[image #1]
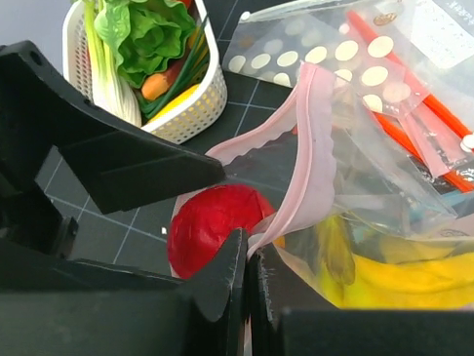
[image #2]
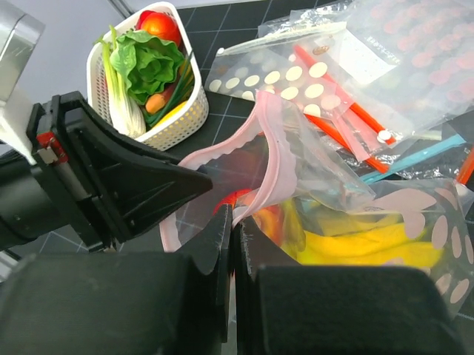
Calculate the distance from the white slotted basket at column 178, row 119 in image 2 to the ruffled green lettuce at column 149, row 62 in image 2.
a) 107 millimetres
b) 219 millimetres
a) 107 millimetres
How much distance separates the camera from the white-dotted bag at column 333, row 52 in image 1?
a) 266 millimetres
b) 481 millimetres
b) 481 millimetres
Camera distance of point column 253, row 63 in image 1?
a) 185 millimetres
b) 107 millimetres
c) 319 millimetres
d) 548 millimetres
d) 548 millimetres
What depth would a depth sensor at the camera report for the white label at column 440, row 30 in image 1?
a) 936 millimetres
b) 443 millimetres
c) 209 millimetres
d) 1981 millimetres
b) 443 millimetres
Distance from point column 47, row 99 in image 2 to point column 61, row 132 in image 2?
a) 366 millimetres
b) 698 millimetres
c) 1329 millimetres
b) 698 millimetres
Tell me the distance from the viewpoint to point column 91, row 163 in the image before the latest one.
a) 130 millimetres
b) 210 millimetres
b) 210 millimetres
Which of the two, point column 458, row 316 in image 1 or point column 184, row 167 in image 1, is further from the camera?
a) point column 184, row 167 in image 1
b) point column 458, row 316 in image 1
a) point column 184, row 167 in image 1
